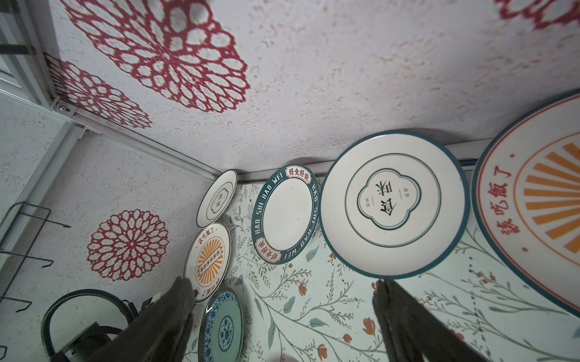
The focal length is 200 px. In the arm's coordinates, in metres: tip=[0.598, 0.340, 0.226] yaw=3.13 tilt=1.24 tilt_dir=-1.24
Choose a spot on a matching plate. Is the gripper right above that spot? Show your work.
Matching plate: pixel (285, 215)
Where the gripper would land: (420, 312)
Error right in the picture: about -0.183 m
Error up in the picture: about 0.161 m
Picture right, in the arm's axes = (cos(yaw), sin(yaw)) = (cos(3.13), sin(3.13)) = (-1.000, 0.012)
Picture up, in the arm's axes = (-sin(yaw), cos(yaw)) = (-0.012, -1.000)
Move = error right * picture right + error up * picture up = -0.183 * (-1.000, 0.012) + 0.161 * (-0.012, -1.000) = (0.181, -0.163) m
Target = tip + move = (0.598, 0.340) + (0.181, -0.163) = (0.779, 0.177) m
Length of the move = sqrt(0.181^2 + (-0.163)^2) = 0.244 m
Lined up (within 0.02 m)? 0.244 >= 0.02, so no
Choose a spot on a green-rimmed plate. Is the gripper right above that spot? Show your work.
Green-rimmed plate: pixel (395, 196)
Where the gripper would land: (420, 312)
Error right in the picture: about 0.017 m (as if seen from straight overhead; perspective puts the point's pixel left of the landing spot)
Error up in the picture: about 0.116 m
Picture right, in the arm's axes = (cos(yaw), sin(yaw)) = (cos(3.13), sin(3.13)) = (-1.000, 0.012)
Picture up, in the arm's axes = (-sin(yaw), cos(yaw)) = (-0.012, -1.000)
Move = error right * picture right + error up * picture up = 0.017 * (-1.000, 0.012) + 0.116 * (-0.012, -1.000) = (-0.018, -0.116) m
Target = tip + move = (0.598, 0.340) + (-0.018, -0.116) = (0.580, 0.224) m
Length of the move = sqrt((-0.018)^2 + (-0.116)^2) = 0.117 m
Lined up (within 0.02 m)? 0.117 >= 0.02, so no
